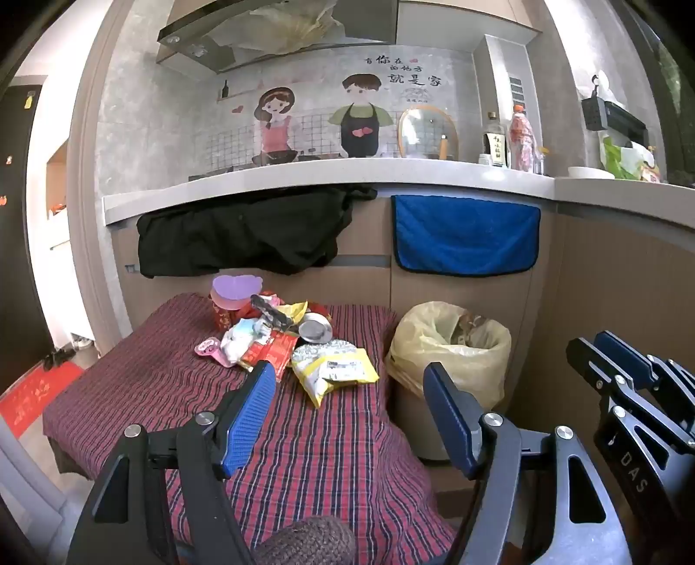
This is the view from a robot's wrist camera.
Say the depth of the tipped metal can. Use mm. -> Roughly 428 millimeters
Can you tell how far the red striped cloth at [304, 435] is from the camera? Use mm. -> Roughly 273 millimeters
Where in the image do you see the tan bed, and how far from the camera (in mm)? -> Not in this picture
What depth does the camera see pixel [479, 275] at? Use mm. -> Roughly 555 millimeters
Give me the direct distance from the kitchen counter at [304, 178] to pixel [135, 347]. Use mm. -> Roughly 521 millimeters
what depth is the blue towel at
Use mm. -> Roughly 527 millimeters
